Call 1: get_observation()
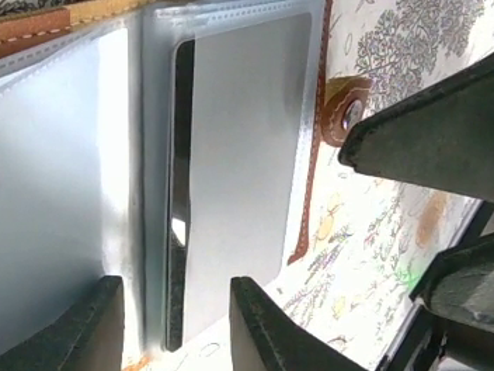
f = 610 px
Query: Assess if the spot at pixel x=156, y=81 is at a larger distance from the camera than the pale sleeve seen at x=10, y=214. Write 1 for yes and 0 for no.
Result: 1
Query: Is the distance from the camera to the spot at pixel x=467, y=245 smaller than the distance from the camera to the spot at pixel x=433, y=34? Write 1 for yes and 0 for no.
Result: 1
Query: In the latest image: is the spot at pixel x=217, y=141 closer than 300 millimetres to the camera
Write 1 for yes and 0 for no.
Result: 1
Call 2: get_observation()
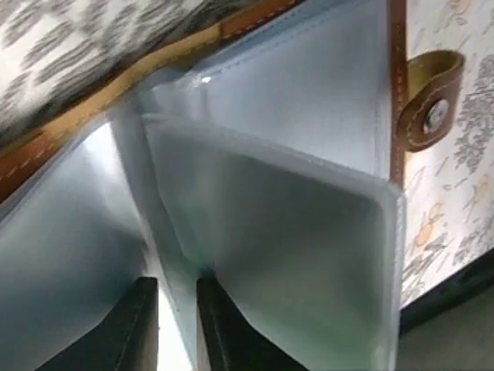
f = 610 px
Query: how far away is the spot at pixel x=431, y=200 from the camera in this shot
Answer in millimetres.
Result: Approx. 260 millimetres.
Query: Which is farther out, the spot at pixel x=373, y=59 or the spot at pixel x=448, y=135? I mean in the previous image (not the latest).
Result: The spot at pixel x=373, y=59.
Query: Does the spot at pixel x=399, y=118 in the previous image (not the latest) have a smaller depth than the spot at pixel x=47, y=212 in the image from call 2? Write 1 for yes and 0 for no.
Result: 0
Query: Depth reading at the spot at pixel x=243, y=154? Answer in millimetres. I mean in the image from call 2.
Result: Approx. 111 millimetres.
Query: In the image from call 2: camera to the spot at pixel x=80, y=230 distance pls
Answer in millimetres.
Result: Approx. 123 millimetres.
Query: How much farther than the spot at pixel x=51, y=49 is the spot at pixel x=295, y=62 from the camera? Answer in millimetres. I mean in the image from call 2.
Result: Approx. 42 millimetres.
